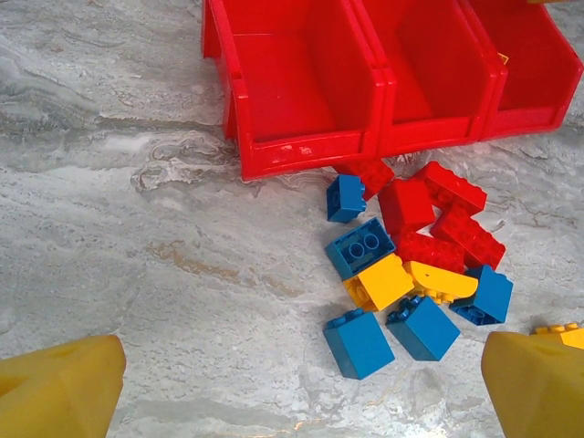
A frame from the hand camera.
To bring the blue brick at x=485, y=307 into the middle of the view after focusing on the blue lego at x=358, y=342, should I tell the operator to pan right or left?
right
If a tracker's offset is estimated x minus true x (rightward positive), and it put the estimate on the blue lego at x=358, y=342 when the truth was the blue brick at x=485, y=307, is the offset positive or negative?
negative
